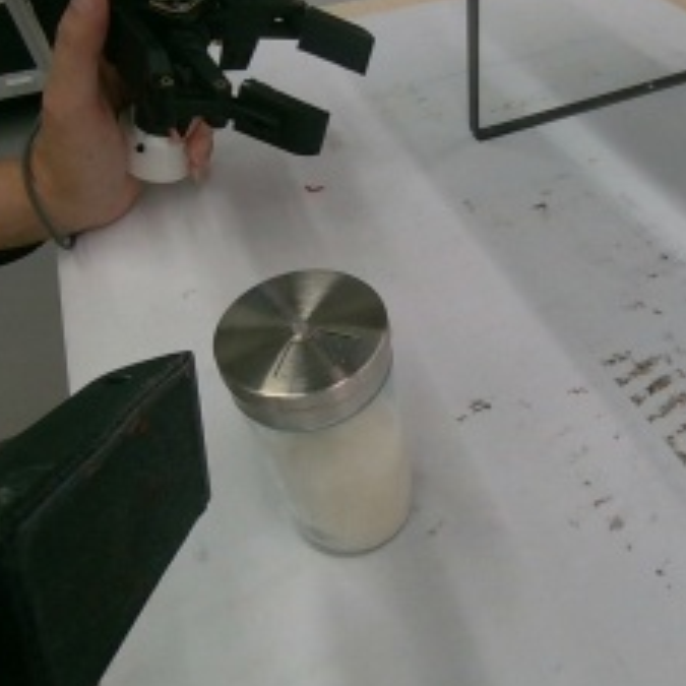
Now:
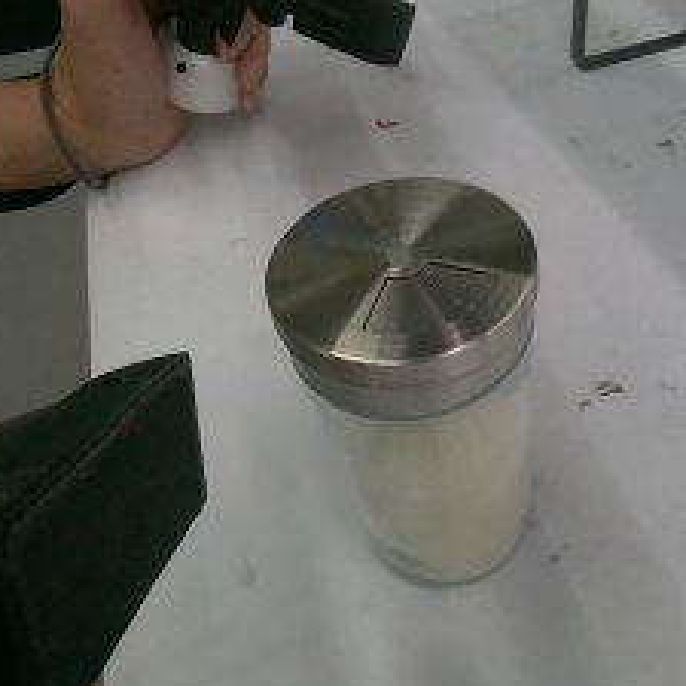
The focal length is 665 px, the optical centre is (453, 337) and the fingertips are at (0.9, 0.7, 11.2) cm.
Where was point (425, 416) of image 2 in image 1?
[320, 428]
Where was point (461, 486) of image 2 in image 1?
[352, 477]
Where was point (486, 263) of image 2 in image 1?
[356, 328]
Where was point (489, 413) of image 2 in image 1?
[365, 424]
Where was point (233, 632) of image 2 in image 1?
[191, 596]
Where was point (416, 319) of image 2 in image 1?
[313, 367]
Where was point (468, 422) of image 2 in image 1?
[350, 431]
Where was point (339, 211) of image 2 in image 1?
[262, 295]
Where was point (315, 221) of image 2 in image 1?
[246, 302]
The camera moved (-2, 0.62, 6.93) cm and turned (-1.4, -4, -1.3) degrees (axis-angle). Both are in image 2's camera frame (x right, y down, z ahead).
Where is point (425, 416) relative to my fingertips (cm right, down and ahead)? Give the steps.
Match in image 1: (320, 428)
Lens distortion: small
With the camera's turn undone = (320, 428) rotated by (1.4, 4, 1.3) degrees = (366, 408)
Shift in x = 366 - 425 = -59 px
Pixels from centre = 366 - 453 = -87 px
Depth = (focal length · move right - pixels from centre · move ahead) / shift = (665 · (-2) - (-87) · 6.93) / (-59) = (-1330 - (-602.91)) / (-59) = -727.09 / (-59) = 12.3 cm
Right of the camera = (x - centre x) · depth / focal length = (425 - 453) · 12.3 / 665 = -0.5 cm
Down from the camera = (y - centre y) · depth / focal length = (416 - 337) · 12.3 / 665 = 1.5 cm
Offset = (right, down, depth) - fingertips = (-0.5, 1.5, 12.3) - (0.9, 0.7, 11.2) = (-1.4, 0.8, 1.1) cm
Between the fingers? maybe
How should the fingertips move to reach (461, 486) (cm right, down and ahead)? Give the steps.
Match in image 1: (352, 477)
Lens distortion: small
With the camera's turn undone = (352, 477) rotated by (1.4, 4, 1.3) degrees = (397, 457)
Shift in x = 397 - 461 = -64 px
Pixels from centre = 397 - 453 = -56 px
Depth = (focal length · move right - pixels from centre · move ahead) / shift = (665 · (-2) - (-56) · 6.93) / (-64) = (-1330 - (-388.08)) / (-64) = -941.92 / (-64) = 14.7 cm
Right of the camera = (x - centre x) · depth / focal length = (461 - 453) · 14.7 / 665 = 0.2 cm
Down from the camera = (y - centre y) · depth / focal length = (486 - 337) · 14.7 / 665 = 3.3 cm
Offset = (right, down, depth) - fingertips = (0.2, 3.3, 14.7) - (0.9, 0.7, 11.2) = (-0.7, 2.6, 3.5) cm
Between the fingers? no
